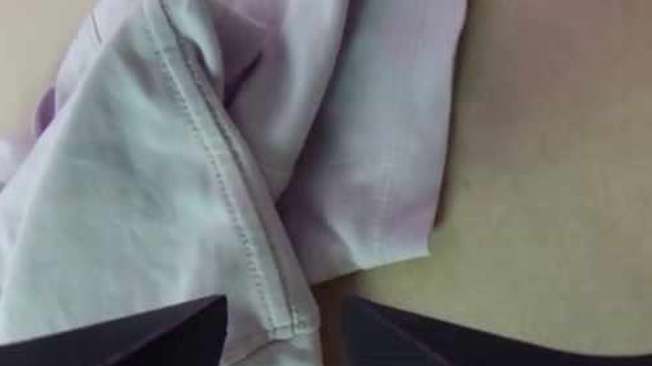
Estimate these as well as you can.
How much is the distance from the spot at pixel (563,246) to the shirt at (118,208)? Around 13.5cm, point to point.
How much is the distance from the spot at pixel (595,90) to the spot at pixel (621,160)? Around 2.1cm, point to point.
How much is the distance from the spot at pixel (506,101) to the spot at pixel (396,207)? Around 4.6cm, point to point.
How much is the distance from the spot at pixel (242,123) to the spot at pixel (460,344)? Around 9.1cm, point to point.
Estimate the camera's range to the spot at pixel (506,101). The camera is 12.1cm from the spot at pixel (506,101).
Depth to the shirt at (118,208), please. Looks like 13.0cm.
